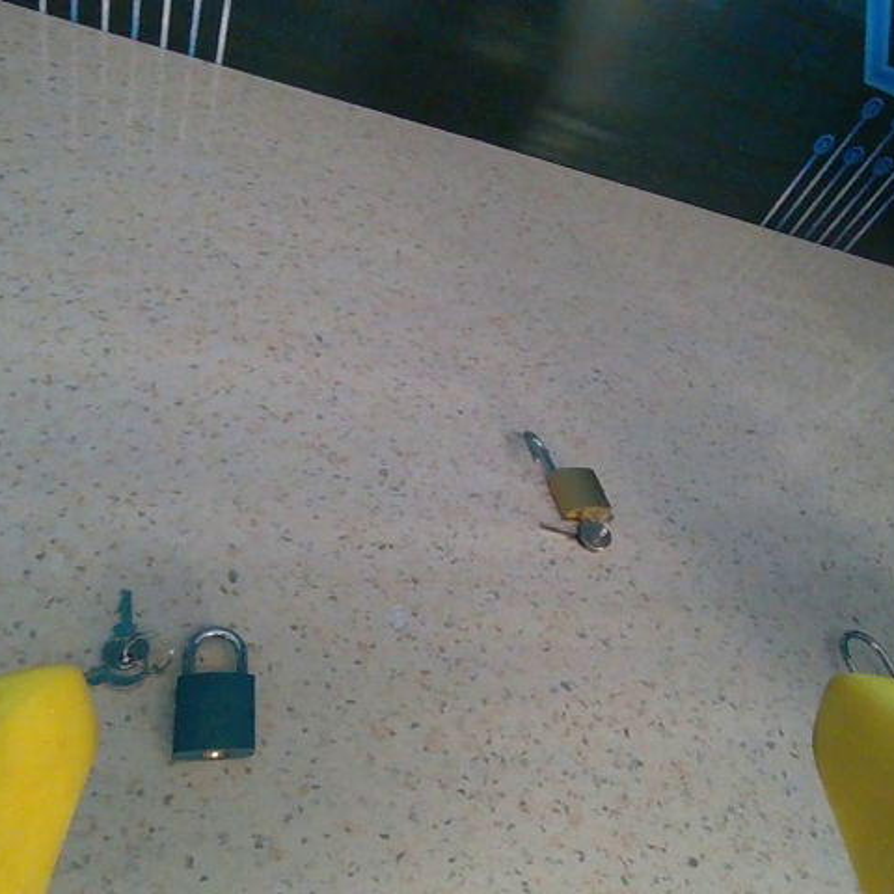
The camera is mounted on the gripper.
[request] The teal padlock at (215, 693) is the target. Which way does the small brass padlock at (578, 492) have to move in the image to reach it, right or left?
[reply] Left
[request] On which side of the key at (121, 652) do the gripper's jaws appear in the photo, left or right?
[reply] Right
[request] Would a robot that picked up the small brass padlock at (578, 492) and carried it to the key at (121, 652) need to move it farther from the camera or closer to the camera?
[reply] Closer
